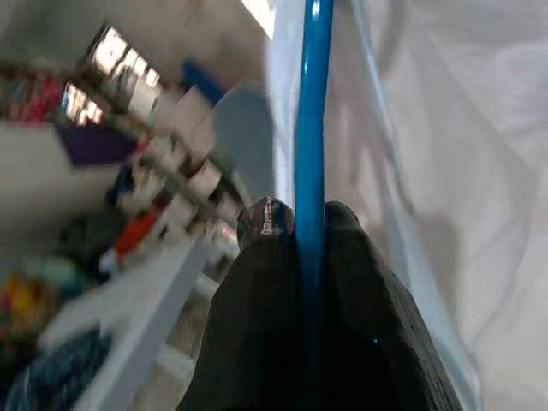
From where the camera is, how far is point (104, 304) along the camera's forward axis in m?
0.896

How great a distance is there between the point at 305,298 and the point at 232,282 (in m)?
0.015

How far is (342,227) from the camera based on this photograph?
0.078 meters

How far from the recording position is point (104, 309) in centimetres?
88.3

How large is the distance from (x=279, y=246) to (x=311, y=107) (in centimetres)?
3.6

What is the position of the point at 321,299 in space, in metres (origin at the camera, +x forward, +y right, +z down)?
(0.069, 0.009, 0.019)

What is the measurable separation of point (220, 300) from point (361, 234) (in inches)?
1.33

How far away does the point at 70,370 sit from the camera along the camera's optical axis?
1.793 feet

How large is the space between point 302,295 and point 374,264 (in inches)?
0.61

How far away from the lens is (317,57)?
0.088m

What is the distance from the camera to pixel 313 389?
65 millimetres

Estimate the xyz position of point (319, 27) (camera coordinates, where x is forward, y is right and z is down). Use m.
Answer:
(0.088, 0.012, -0.045)

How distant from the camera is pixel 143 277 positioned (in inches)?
33.38

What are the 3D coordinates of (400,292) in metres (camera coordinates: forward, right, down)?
(0.064, 0.023, 0.017)

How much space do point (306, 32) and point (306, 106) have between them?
0.020 meters

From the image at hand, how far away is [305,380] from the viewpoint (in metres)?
0.065

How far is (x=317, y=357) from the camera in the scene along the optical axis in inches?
2.62
